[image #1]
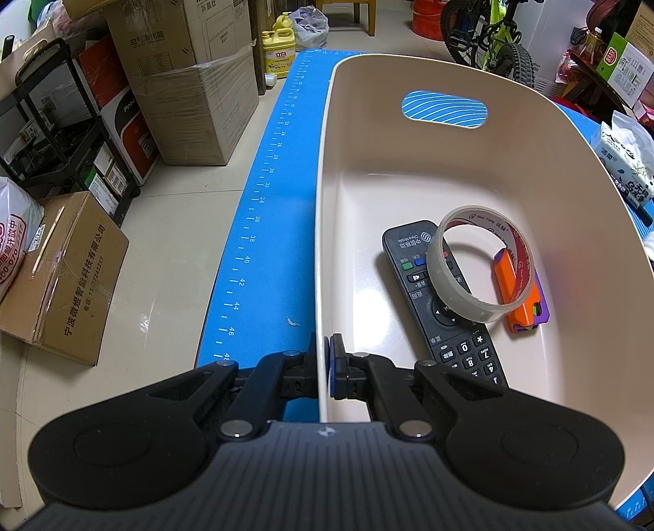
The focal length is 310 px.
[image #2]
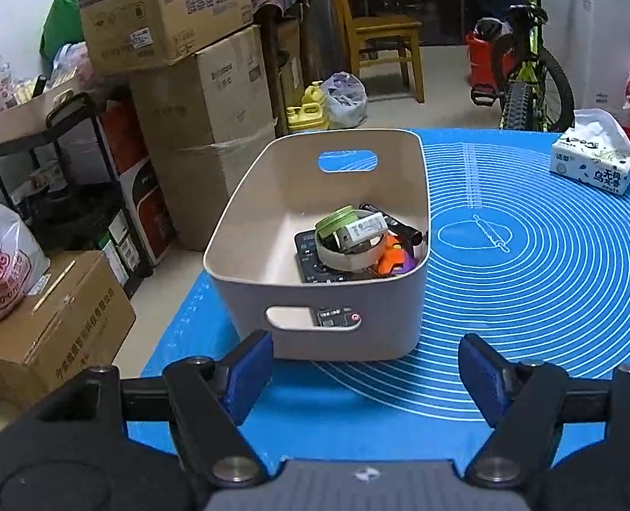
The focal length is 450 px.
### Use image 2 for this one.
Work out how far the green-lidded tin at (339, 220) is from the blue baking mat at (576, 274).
28.5 cm

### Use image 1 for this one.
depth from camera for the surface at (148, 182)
88.6 cm

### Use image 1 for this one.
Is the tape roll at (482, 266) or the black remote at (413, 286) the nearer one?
the black remote

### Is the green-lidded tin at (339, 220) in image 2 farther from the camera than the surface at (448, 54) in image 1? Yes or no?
no

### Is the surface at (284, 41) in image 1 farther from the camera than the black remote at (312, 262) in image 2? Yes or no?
yes

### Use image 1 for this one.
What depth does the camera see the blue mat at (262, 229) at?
25.5 cm

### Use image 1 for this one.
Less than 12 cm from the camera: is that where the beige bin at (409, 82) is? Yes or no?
no

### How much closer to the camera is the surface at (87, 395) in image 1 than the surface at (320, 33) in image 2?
161.1 cm

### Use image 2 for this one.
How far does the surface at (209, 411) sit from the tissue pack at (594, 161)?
67.3 cm

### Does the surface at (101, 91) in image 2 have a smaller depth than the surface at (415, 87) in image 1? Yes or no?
no

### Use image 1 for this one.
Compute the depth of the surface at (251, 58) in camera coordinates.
86.8 cm

